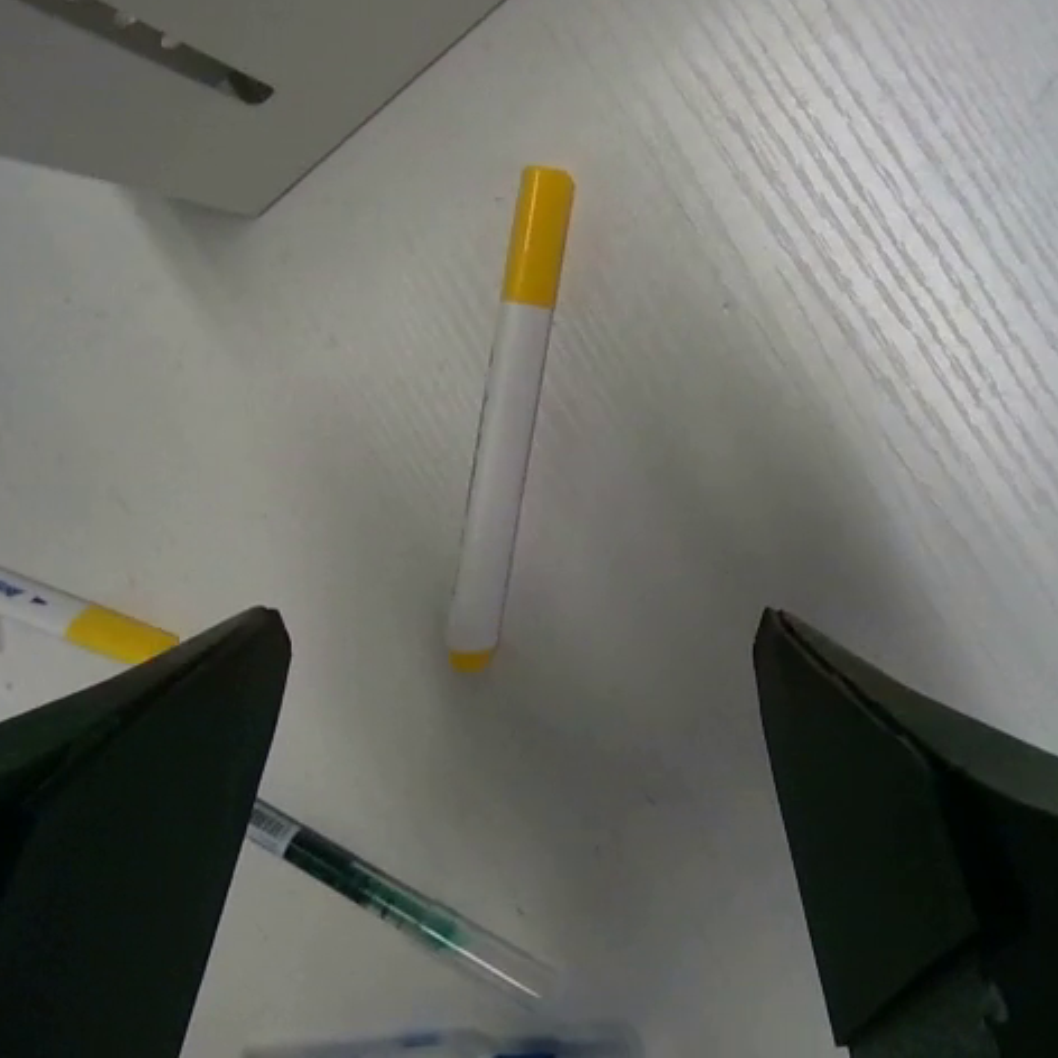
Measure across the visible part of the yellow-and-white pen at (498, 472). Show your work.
Physical size ≈ 12.3 cm
Edge pixels: (464, 671), (550, 170)
Size in the image = √((550 − 464)² + (671 − 170)²) = 508 px
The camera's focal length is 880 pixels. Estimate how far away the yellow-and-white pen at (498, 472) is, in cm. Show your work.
Distance = focal length × physical size ÷ size in the image = 880 × 12.3 ÷ 508 = 21.3 cm
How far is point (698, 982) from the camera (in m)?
0.232
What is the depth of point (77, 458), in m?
0.251
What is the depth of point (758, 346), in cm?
19.8
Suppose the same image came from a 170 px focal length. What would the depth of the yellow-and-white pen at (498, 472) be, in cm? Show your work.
Distance = focal length × physical size ÷ size in the image = 170 × 12.3 ÷ 508 = 4.1 cm
